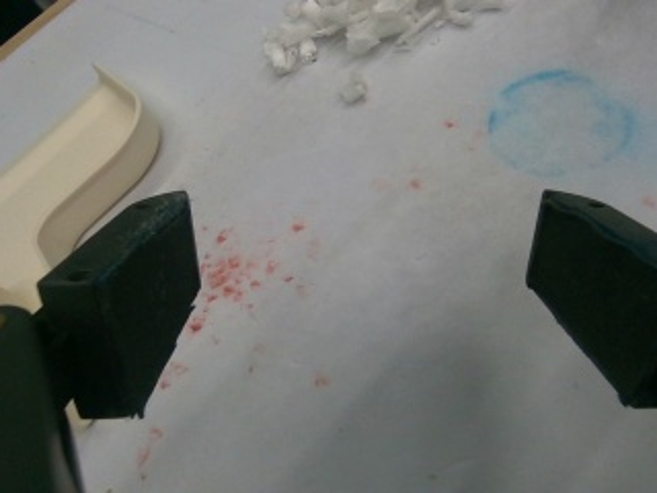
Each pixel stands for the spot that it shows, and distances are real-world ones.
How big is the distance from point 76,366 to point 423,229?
109mm

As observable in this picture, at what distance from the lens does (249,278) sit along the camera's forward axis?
0.163 metres

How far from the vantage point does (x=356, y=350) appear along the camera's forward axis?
0.136 metres

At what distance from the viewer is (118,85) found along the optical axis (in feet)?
0.775

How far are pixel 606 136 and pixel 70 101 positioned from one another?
0.953ft

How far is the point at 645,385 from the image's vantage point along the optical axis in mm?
72

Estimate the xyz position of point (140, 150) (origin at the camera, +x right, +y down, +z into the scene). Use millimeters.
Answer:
(-87, -44, 208)

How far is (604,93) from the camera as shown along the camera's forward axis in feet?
0.497

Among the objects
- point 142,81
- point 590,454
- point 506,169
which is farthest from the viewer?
point 142,81

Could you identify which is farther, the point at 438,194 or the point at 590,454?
the point at 438,194

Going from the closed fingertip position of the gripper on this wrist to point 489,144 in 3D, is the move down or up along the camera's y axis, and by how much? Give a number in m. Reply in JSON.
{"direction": "up", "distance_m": 0.032}

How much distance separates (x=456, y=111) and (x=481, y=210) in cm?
4.6

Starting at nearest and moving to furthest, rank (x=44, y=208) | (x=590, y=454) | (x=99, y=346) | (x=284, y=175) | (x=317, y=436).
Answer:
(x=99, y=346) → (x=590, y=454) → (x=317, y=436) → (x=284, y=175) → (x=44, y=208)

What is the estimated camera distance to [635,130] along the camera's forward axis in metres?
0.141

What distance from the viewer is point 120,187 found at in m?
0.206

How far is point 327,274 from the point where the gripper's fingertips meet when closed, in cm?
4.9

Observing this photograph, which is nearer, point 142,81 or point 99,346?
point 99,346

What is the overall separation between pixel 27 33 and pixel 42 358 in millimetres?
408

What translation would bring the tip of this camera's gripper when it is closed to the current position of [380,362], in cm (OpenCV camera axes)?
(0.8, 3.9, 2.5)

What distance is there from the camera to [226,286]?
6.51 inches

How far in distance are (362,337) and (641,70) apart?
0.134 meters

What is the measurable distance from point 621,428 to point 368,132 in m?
0.129

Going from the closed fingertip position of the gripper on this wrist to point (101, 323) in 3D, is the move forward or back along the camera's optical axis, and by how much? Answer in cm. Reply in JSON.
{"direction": "back", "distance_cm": 3.8}

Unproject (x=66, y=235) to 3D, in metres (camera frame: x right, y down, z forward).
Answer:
(-0.115, -0.005, 0.198)

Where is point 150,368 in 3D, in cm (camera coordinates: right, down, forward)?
(-3.2, 2.2, 8.2)

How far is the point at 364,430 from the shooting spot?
4.89 inches

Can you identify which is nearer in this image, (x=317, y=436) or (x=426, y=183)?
(x=317, y=436)
